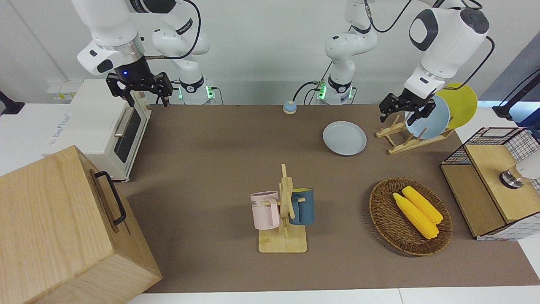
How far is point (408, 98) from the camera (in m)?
0.737
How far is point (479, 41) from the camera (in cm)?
57.5
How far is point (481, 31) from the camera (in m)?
0.561
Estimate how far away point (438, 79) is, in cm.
65.4
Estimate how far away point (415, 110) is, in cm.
78.0
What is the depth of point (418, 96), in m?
0.716
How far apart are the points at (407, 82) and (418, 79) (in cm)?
2.7
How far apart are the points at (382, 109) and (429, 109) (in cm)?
13.8
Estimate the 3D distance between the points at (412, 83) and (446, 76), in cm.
8.0
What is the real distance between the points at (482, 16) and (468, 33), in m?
0.058
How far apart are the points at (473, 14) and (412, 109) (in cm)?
27.8
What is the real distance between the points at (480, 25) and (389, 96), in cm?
25.7
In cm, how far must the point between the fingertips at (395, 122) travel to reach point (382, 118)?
5.4
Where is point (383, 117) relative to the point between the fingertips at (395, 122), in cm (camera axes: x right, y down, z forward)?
-4.9, -1.2, -2.5
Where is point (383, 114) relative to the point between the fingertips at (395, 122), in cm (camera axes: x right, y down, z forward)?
-5.0, -2.3, -2.5
